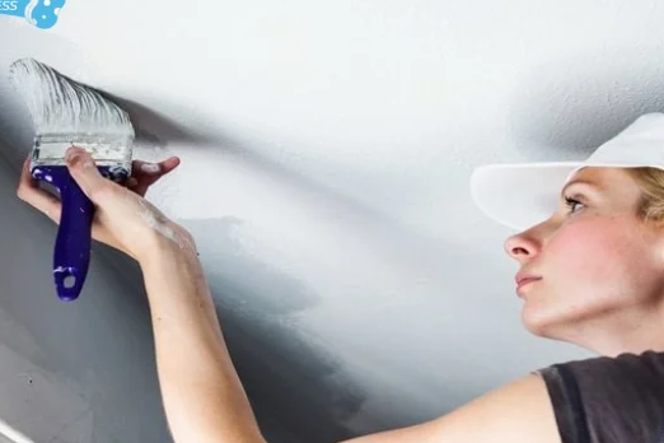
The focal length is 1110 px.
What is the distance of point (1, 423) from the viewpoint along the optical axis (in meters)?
1.19

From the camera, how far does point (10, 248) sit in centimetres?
131

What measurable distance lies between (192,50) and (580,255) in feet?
1.49

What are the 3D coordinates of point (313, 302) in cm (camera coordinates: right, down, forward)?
(-3, 12, 159)

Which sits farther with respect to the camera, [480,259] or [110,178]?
[480,259]

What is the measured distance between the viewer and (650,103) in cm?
123

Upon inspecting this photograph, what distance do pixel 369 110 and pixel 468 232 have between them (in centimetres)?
28

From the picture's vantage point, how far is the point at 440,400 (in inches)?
74.4

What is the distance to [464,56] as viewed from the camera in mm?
1171

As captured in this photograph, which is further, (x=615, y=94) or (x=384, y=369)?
(x=384, y=369)

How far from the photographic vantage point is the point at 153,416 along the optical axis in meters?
1.56

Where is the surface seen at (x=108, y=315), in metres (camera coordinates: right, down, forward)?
(-0.30, 0.13, 1.50)

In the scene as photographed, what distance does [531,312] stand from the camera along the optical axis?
1114 mm

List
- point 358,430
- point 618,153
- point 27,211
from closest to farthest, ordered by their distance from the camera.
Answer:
point 618,153 → point 27,211 → point 358,430

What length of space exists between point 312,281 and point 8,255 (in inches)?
16.7

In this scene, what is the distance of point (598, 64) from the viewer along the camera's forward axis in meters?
1.18

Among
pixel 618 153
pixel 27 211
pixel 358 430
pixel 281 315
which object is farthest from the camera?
pixel 358 430

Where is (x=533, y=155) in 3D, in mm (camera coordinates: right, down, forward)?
(241, -78, 1315)

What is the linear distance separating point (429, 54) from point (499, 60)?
8 centimetres

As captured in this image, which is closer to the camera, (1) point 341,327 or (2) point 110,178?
(2) point 110,178

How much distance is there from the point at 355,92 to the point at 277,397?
31.1 inches

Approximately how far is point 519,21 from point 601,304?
300 millimetres

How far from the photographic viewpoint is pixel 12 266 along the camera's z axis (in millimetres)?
1306
